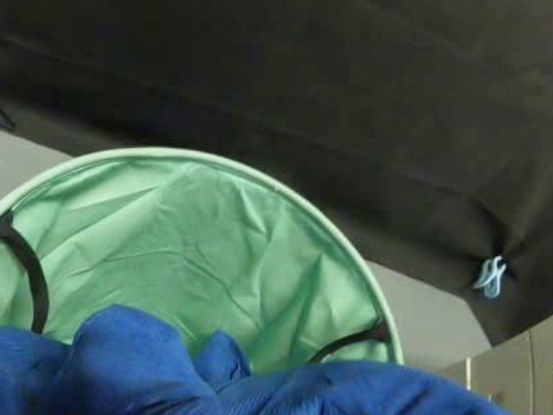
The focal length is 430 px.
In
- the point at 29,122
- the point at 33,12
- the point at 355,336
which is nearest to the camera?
the point at 355,336

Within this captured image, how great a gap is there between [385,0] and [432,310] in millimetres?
1107

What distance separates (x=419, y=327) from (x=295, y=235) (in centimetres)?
108.8

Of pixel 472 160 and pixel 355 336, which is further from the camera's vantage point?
pixel 472 160

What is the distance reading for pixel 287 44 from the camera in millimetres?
698

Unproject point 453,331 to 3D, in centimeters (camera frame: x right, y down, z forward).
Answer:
(66.2, 45.3, 136.3)

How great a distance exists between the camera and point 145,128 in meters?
0.868

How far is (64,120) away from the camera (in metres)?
0.839

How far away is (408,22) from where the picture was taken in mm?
640

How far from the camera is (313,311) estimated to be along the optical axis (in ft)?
1.357

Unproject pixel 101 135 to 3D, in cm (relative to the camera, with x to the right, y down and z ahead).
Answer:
(-37.9, -18.9, 88.1)

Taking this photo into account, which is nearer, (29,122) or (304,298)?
(304,298)

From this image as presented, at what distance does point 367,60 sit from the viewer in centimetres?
71.9

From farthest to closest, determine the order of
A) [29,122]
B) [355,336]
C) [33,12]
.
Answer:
[29,122]
[33,12]
[355,336]

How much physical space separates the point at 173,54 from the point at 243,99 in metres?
0.164

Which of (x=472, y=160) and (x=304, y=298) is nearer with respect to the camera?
(x=304, y=298)

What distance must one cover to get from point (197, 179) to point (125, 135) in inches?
22.74

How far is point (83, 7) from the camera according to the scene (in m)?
0.607

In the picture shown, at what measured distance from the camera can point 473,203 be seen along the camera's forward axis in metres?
0.998

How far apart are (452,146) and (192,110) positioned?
55.5 cm

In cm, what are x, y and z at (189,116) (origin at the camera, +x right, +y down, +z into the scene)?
(-16.7, -21.0, 83.8)

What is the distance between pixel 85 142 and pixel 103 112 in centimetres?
12.3

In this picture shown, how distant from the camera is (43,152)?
875 millimetres
